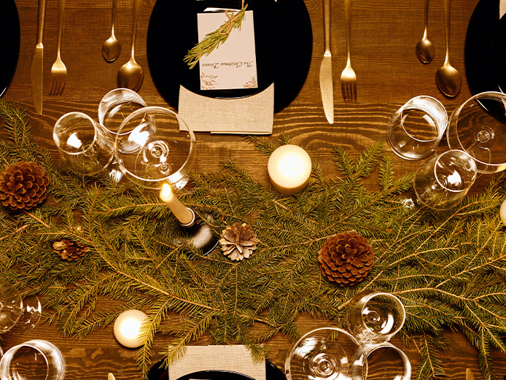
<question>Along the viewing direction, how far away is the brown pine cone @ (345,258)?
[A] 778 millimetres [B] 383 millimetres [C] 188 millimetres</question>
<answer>A</answer>
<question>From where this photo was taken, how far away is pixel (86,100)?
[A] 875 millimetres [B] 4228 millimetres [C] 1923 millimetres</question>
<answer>A</answer>
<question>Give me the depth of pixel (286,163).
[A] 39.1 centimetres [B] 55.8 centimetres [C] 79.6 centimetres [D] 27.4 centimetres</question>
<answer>C</answer>
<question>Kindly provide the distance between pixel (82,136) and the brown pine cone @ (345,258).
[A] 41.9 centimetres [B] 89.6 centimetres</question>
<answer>A</answer>
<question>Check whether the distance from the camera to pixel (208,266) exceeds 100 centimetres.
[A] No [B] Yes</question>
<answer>A</answer>
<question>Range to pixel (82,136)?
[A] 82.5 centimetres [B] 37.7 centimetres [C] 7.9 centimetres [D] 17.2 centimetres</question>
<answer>A</answer>
